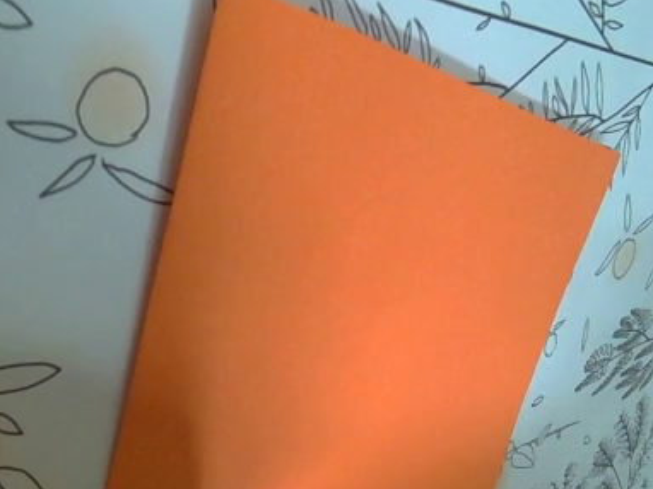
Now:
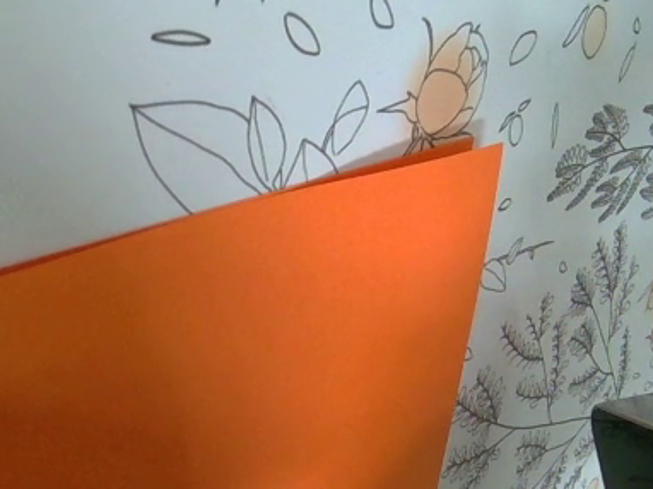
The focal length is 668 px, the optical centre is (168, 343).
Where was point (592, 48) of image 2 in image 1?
[621, 271]
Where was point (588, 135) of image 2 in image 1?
[615, 335]
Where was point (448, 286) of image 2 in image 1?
[483, 472]
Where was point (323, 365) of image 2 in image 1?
out of view
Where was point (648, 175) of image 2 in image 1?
out of view
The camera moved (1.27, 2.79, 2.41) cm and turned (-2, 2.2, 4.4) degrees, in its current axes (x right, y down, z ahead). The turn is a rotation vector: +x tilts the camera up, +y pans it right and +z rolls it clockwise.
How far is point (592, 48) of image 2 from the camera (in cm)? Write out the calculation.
Match in image 1: (621, 271)
Lens distortion: too large to triangulate
Depth: about 12.7 cm
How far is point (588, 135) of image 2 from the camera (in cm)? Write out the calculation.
Match in image 1: (615, 335)
Lens distortion: small
With the camera's turn undone = (615, 335) rotated by (2, -2.2, -4.4) degrees = (577, 280)
Parallax in y = 280 - 135 = 145 px
Pixels from centre = 280 - 343 = -63 px
Depth = (focal length * move down - pixels from centre * move ahead) / parallax = (668 * 2.79 - (-63) * 2.41) / 145 = (1863.72 - (-151.83)) / 145 = 2015.55 / 145 = 13.9 cm
